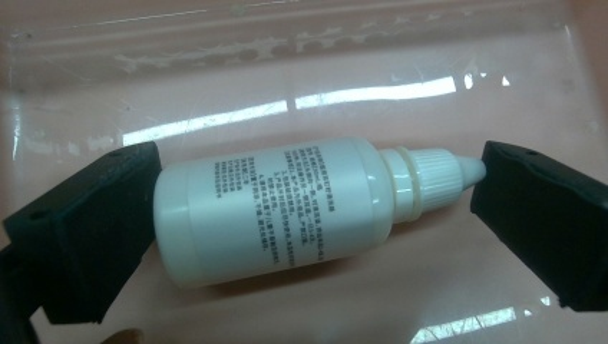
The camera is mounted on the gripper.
distance from the spot at column 158, row 158 to the spot at column 364, row 169 (cm)? Tell me briefly.
=> roughly 5.1 cm
Report the depth value at the spot at column 548, row 109. I need it in cm. Tell me briefly.
=> It's roughly 10.8 cm from the lens.
How much distance separates the camera from the spot at column 492, row 73 (cm)? Tell me briefly.
=> Estimated at 10.9 cm.
Camera distance of the spot at column 158, row 158 (cm)? Tell me briefly.
=> Roughly 7.9 cm from the viewpoint.
distance from camera to the spot at column 159, row 177 (cm)? Tell me briefly.
=> 6.9 cm or so.
